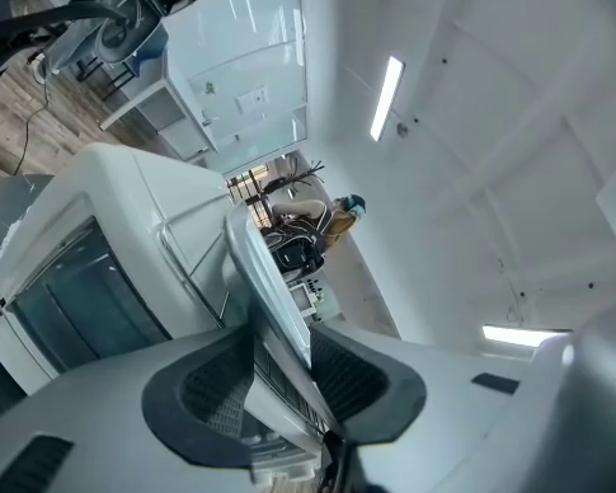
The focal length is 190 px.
In terms of distance to the camera, between point (320,64) and point (429,258) the larger belongs to point (429,258).
Of point (409,89) and point (338,330), the lower depth value goes to point (338,330).
Comparing point (408,238) with point (407,142), the object at greater depth is point (408,238).
From the viewpoint of this photo, point (381,248) is 11.1 feet away.
distance from point (429,258) to point (408,238) is roughly 1.8 feet
